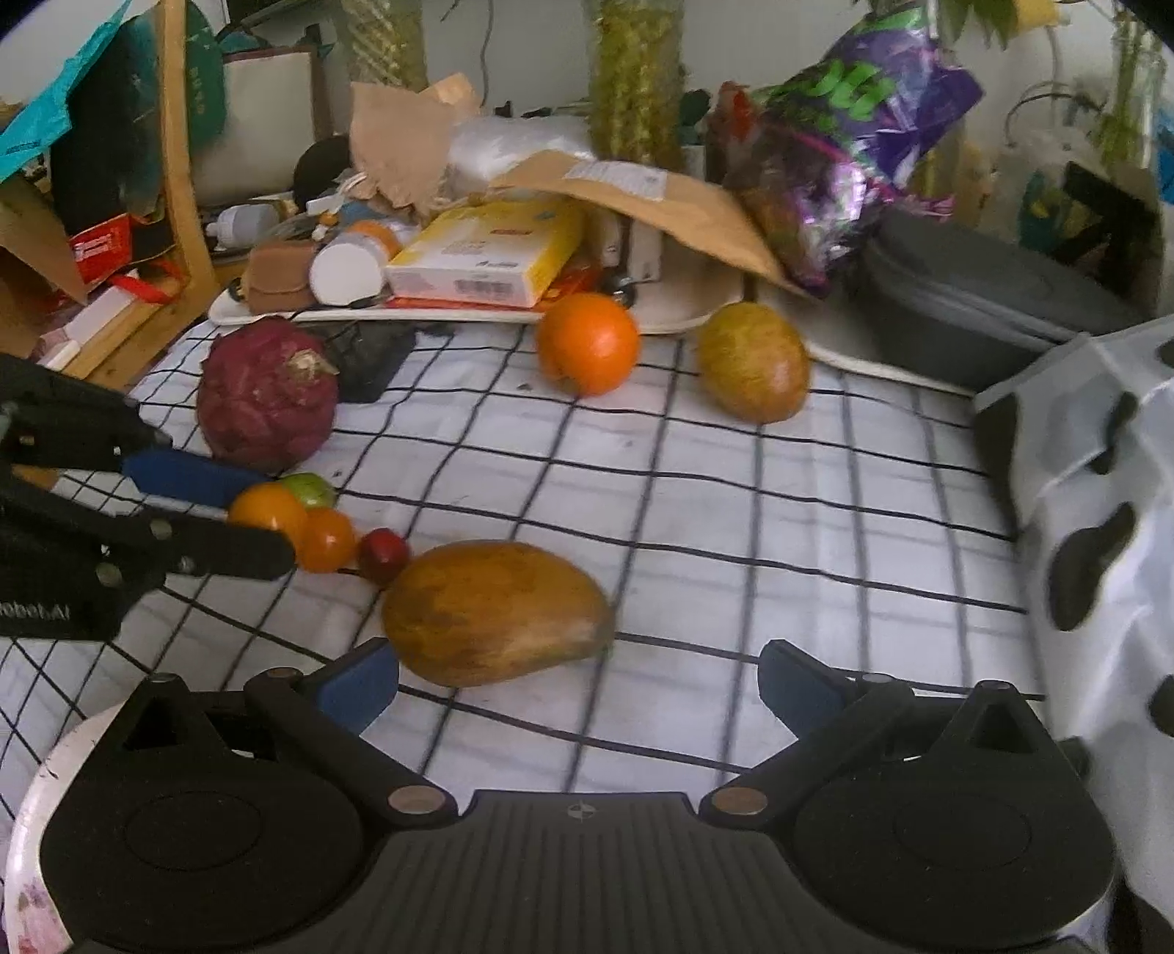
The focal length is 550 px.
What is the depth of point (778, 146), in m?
0.28
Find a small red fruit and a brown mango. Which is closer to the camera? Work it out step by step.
Small red fruit: at (384, 552), depth ≈ 20.4 cm
Brown mango: at (496, 613), depth ≈ 16.4 cm
Compare the depths: 16.4 < 20.4
Answer: brown mango
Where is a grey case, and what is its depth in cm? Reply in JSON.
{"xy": [984, 294], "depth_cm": 20.5}
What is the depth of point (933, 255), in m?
0.23
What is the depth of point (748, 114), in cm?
53.3
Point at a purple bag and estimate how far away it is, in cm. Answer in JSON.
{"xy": [844, 147], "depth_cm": 24.5}
